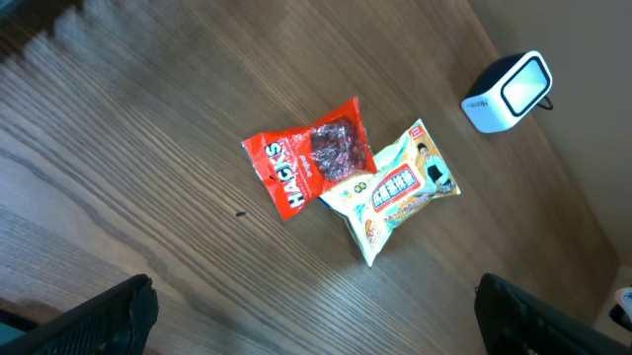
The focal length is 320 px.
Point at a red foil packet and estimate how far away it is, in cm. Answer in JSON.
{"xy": [303, 157], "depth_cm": 40.8}
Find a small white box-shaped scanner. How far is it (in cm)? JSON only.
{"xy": [512, 85], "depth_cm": 51.9}
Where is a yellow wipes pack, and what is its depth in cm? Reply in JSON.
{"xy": [378, 198], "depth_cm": 47.1}
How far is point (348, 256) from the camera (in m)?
0.491
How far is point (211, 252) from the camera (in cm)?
39.9
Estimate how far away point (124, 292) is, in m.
0.081
